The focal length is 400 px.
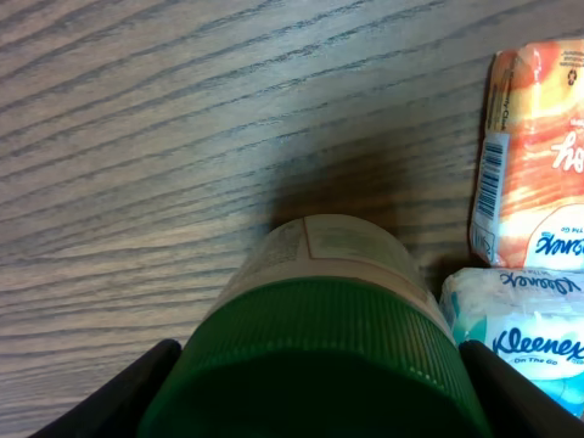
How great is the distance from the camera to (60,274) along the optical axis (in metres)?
0.179

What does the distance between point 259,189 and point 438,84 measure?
0.077 meters

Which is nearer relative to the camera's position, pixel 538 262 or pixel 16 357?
pixel 538 262

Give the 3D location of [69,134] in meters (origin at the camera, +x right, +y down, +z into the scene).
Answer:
(-0.087, -0.033, 0.162)

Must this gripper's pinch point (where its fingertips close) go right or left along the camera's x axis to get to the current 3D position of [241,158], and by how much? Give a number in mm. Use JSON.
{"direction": "left", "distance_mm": 27}

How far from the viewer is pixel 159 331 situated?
0.593ft

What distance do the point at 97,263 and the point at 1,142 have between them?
0.060 m

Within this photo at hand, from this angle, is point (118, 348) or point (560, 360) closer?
point (560, 360)

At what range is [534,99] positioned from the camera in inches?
4.47

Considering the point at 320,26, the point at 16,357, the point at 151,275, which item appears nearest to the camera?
the point at 320,26

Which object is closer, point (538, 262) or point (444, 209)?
point (538, 262)

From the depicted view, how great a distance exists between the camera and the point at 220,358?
62 mm

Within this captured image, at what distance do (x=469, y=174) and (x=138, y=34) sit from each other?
0.133 meters

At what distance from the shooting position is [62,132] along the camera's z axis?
162 mm

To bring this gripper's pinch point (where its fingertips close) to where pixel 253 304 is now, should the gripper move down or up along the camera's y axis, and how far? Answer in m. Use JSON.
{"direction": "up", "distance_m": 0.019}

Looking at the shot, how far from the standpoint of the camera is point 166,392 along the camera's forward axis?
0.066 meters

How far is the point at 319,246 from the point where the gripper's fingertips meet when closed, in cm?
2.8

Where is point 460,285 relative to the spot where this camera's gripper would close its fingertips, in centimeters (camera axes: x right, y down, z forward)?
(4.7, -1.3, 2.9)

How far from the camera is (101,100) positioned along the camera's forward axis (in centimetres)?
15.6

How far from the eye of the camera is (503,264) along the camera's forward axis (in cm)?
13.1

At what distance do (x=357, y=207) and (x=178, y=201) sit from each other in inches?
2.83

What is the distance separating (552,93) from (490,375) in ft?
0.292

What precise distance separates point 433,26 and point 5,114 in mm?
166

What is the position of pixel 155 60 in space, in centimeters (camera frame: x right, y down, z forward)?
(-5.0, -5.9, 15.0)

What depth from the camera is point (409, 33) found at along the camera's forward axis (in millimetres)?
135

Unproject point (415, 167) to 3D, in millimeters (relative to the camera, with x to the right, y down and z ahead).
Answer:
(47, -20, 147)

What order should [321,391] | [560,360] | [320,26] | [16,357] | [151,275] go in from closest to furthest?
[321,391]
[560,360]
[320,26]
[151,275]
[16,357]
